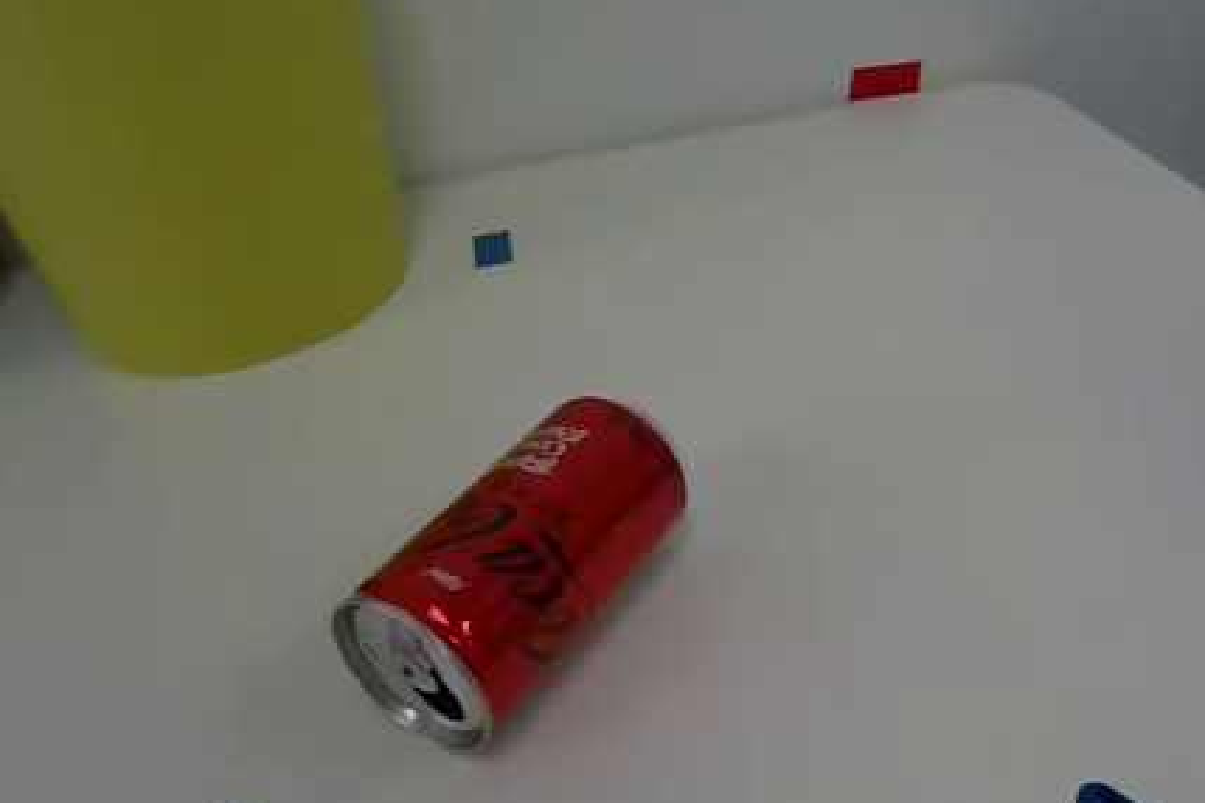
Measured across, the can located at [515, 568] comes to 5.0 centimetres.
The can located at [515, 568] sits 28.7 centimetres from the camera.
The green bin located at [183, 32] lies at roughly 39.2 centimetres from the camera.
